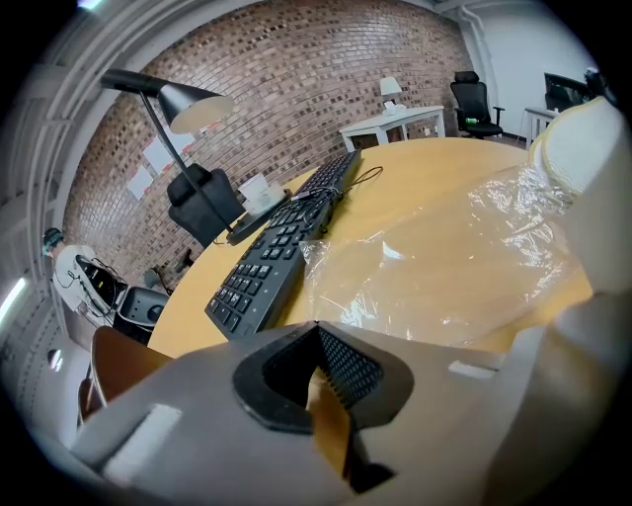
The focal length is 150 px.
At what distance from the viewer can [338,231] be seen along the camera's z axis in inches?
7.39

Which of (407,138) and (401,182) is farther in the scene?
(407,138)

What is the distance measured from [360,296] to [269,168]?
1.458 metres

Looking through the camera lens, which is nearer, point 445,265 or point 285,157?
point 445,265

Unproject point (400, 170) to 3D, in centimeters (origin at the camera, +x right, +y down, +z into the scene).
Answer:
(15.5, -14.6, 23.1)

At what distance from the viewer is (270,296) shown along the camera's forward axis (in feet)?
0.407

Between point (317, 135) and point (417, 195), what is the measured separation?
1454 mm

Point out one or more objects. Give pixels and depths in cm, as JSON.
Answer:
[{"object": "plastic bag", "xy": [445, 266], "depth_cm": 9.4}]

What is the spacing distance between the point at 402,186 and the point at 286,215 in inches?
7.16

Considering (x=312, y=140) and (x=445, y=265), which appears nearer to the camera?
(x=445, y=265)

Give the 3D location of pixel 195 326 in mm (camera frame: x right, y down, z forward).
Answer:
(-197, 125, 190)

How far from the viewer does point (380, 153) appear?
13.05 inches

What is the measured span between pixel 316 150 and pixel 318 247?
4.865 ft

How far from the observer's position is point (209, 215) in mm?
952

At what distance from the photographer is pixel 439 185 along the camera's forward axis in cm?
16.0

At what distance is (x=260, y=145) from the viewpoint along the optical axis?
43.83 inches

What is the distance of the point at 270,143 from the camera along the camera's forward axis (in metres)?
1.130

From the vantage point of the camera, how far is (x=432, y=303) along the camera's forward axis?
0.278 ft
